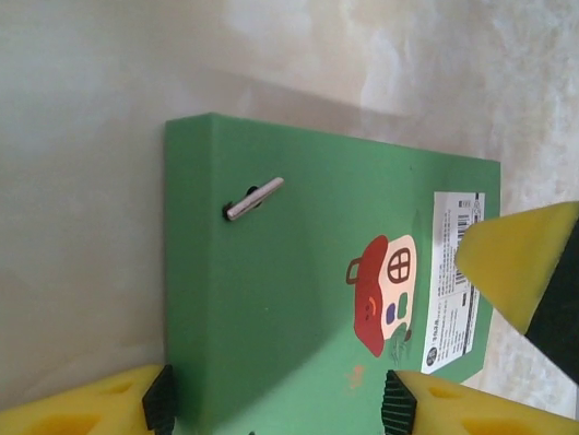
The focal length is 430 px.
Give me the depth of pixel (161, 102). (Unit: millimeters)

Pixel (161, 102) appears at a camera distance of 89 mm.

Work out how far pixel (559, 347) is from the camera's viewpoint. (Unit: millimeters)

The depth of pixel (559, 347) is 99 mm.

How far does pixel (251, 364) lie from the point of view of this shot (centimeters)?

From where the picture was taken, pixel (251, 364) is about 8.9 cm away.

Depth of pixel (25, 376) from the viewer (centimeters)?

The range from the camera to pixel (25, 376) is 7.5 cm.

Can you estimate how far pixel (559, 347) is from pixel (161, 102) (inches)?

The vector from pixel (161, 102) to pixel (559, 347) has a length of 4.1 in.

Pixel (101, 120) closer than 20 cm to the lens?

Yes.

